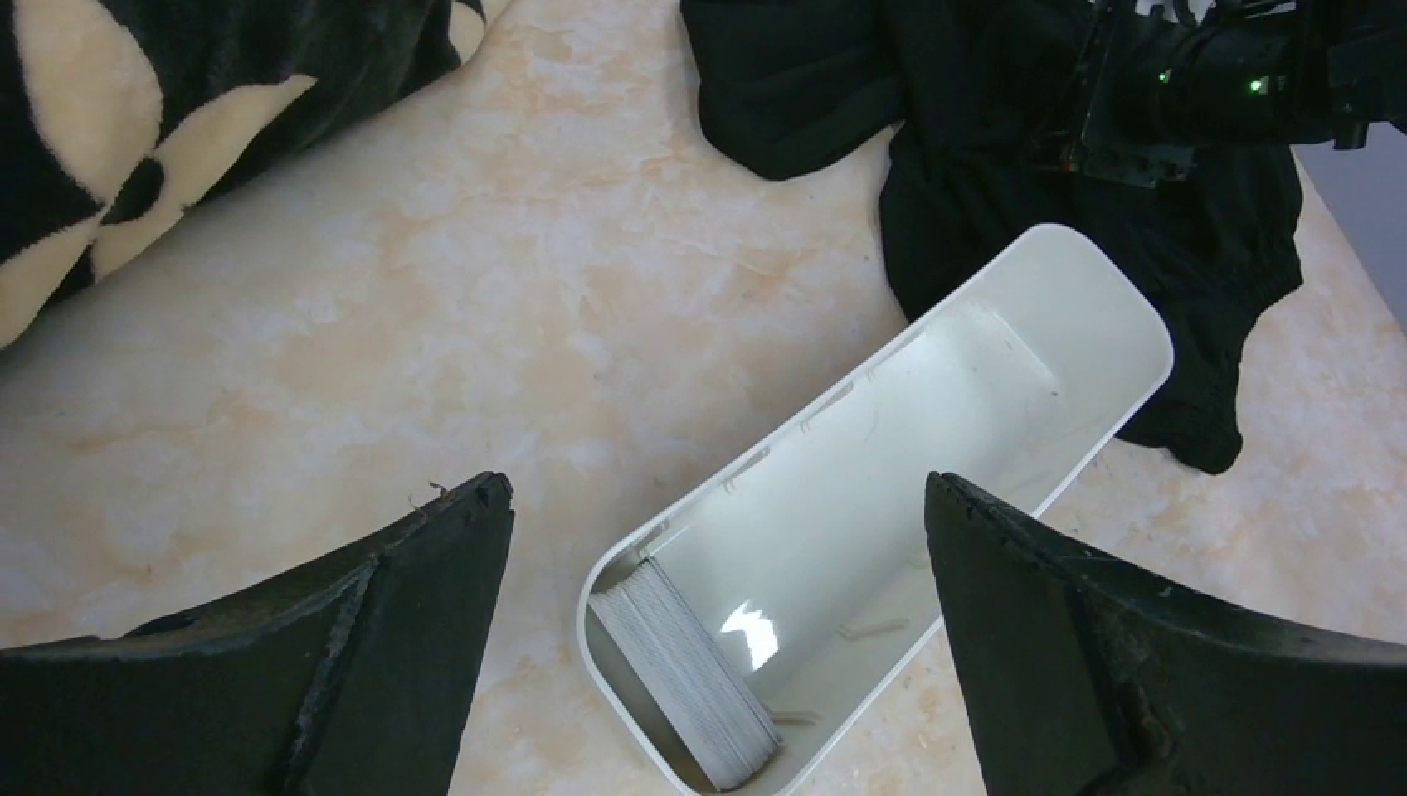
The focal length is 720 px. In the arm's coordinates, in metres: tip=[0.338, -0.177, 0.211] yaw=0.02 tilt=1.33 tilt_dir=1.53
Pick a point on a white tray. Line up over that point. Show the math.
White tray: pixel (1061, 292)
Where the gripper would land: (620, 604)
Gap right in the picture ~ 0.240 m
Gap up in the picture ~ 0.185 m
Picture right, in the arm's axes = (cos(yaw), sin(yaw)) = (cos(0.02), sin(0.02)) = (1.000, 0.020)
Picture up, in the arm's axes = (-sin(yaw), cos(yaw)) = (-0.020, 1.000)
Move = gap right * picture right + gap up * picture up = 0.240 * (1.000, 0.020) + 0.185 * (-0.020, 1.000) = (0.236, 0.190) m
New position = tip + move = (0.338, -0.177) + (0.236, 0.190) = (0.574, 0.013) m
Length of the move = sqrt(0.236**2 + 0.190**2) = 0.303 m
Already lined up (within 0.02 m)? 0.303 >= 0.02, so no
